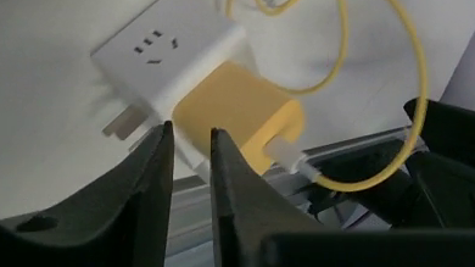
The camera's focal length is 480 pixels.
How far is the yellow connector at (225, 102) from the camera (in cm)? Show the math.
Physical span ≈ 3.9 cm
Edge pixels: (203, 80), (266, 143)
Span in the image = √((266 - 203)² + (143 - 80)²) = 89 px
Distance = focal length · physical span / span in the image = 480 · 3.9 / 89 = 21.0 cm
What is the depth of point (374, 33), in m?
0.46
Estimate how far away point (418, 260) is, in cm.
3.2
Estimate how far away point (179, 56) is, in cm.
22.5
